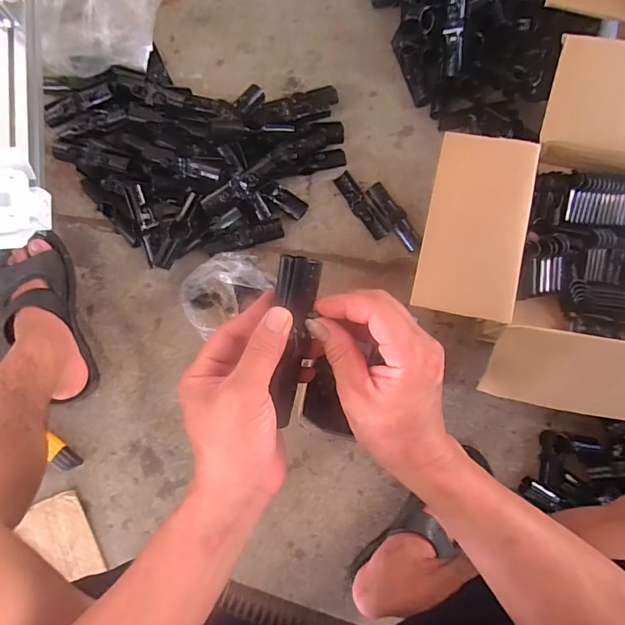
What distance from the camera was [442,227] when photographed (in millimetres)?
600

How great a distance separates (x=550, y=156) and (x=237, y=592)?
73.1 centimetres

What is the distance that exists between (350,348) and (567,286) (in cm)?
46.8

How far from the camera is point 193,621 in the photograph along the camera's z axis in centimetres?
27.9

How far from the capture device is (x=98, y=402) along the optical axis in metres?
0.70

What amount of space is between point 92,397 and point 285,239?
403 mm

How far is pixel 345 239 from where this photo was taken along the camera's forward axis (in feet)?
2.42

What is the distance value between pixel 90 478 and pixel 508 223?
734 mm

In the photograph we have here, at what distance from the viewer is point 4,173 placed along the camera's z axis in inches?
20.79

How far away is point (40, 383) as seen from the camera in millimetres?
552

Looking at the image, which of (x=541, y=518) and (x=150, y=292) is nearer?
(x=541, y=518)

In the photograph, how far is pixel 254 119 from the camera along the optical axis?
2.340 ft

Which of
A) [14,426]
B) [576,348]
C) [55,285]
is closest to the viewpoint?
[14,426]

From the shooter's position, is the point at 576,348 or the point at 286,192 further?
the point at 286,192

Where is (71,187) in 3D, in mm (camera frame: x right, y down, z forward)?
(-413, -215, 740)

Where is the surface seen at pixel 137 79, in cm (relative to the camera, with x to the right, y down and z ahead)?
(-30.2, -40.2, 74.4)

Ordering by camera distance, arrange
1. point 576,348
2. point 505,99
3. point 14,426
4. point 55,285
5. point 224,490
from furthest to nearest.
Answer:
point 505,99 → point 55,285 → point 576,348 → point 14,426 → point 224,490

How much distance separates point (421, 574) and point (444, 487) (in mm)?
328

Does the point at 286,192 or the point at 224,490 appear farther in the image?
the point at 286,192

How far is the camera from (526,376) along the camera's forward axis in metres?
0.61

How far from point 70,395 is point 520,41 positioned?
91.6 centimetres

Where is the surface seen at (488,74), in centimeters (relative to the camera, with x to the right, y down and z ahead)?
(30.9, -41.9, 76.0)

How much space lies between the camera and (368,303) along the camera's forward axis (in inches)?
11.67
